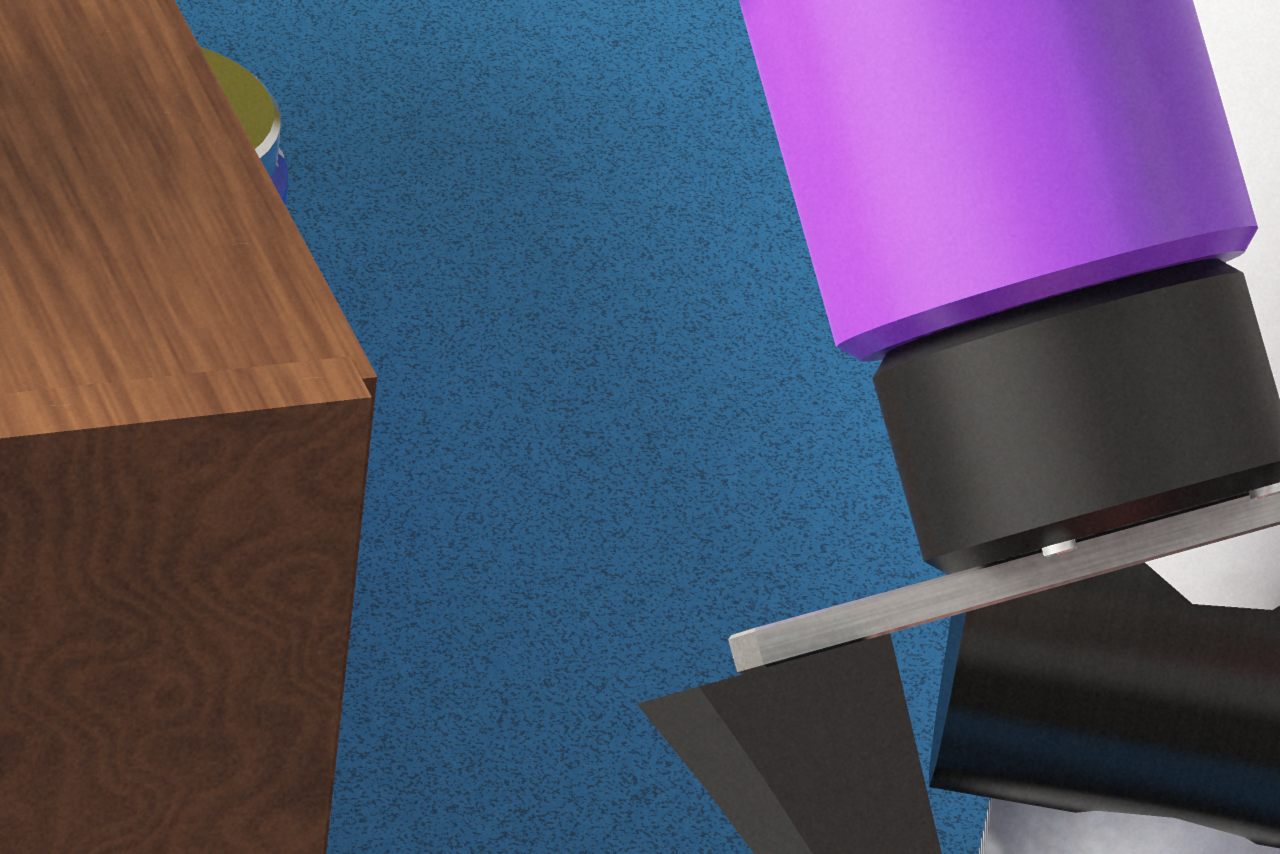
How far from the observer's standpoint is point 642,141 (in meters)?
1.617

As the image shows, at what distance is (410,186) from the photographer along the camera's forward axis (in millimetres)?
1577

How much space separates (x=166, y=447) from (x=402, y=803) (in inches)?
15.30

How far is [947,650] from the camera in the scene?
1180 mm

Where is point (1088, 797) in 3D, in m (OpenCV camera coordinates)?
(0.103, 0.085, 1.126)

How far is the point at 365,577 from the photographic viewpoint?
55.24 inches

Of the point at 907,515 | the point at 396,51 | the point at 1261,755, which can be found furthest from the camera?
the point at 396,51

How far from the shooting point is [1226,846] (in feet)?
3.730

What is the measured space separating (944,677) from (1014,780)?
0.168 ft

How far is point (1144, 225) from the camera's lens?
708mm

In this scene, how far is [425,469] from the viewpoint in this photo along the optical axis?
4.758 ft

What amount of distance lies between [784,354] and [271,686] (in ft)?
1.801

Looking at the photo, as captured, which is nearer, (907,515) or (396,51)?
(907,515)

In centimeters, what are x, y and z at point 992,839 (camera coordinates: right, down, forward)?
(8.5, 9.9, 117.6)

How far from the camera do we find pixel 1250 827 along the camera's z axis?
3.694 feet

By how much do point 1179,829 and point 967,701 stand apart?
66 mm

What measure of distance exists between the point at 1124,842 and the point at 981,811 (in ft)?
0.695

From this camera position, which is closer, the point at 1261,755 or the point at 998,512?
the point at 998,512

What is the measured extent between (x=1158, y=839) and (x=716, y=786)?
429mm

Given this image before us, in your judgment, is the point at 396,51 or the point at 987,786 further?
the point at 396,51

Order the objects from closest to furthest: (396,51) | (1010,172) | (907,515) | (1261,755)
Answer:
1. (1010,172)
2. (1261,755)
3. (907,515)
4. (396,51)

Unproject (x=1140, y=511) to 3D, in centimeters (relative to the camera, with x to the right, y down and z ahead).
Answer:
(7.3, 1.2, 70.9)

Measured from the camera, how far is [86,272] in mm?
983
